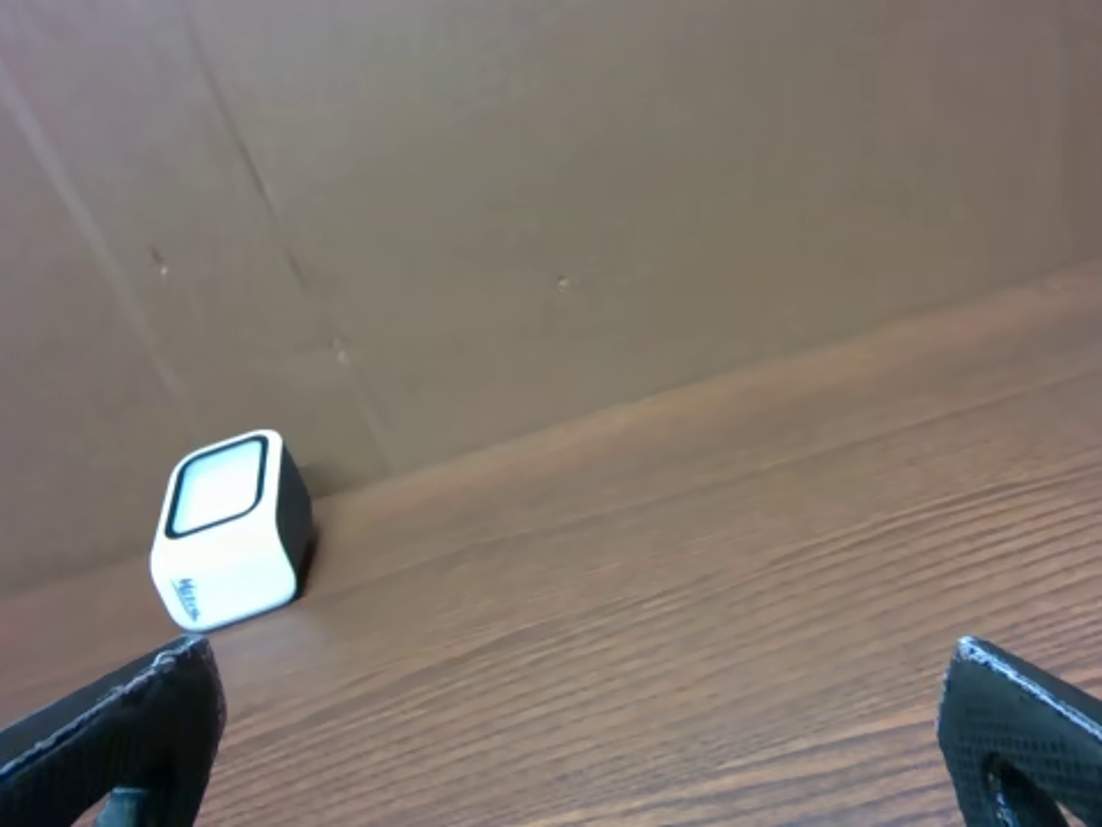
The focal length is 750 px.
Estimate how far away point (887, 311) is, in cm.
62.1
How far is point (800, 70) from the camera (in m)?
0.545
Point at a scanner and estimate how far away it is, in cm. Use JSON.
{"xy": [230, 527], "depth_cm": 49.8}
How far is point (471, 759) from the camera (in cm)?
33.9
